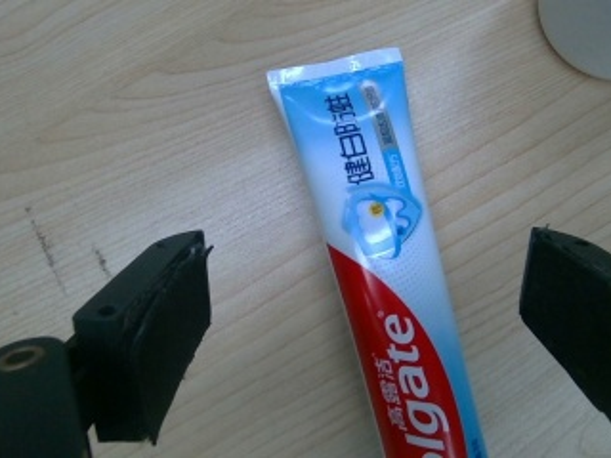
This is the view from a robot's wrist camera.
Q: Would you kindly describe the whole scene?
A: A red, white and blue Colgate toothpaste tube lies on a light wood-grain surface, with its bottom end cut off by the edge of the photo. Black gripper fingers reach in from the left and right sides. Part of a pale, rounded object is visible in the top right corner.
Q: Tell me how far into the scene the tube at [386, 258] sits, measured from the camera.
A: 5.9 in
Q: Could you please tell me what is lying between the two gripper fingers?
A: A tube of Colgate toothpaste
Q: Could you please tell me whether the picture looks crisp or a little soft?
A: A little soft and grainy
